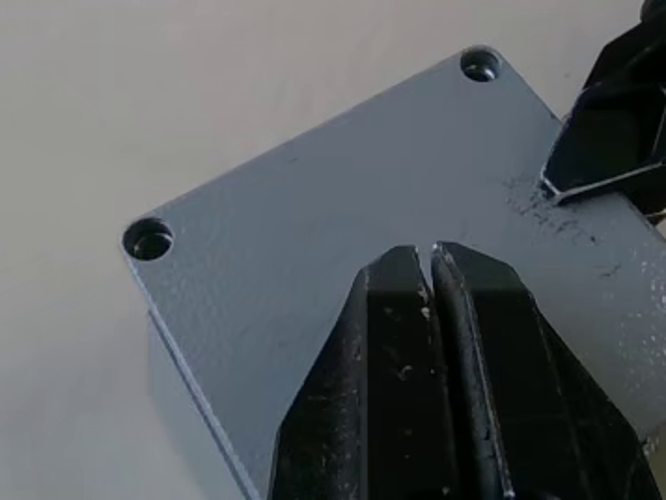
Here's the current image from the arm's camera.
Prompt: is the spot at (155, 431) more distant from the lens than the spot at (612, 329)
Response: Yes

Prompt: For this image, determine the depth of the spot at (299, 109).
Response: 200 mm

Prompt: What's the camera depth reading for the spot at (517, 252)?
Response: 122 mm

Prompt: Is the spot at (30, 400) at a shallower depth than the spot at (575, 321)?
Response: No

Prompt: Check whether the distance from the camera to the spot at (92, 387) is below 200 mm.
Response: Yes

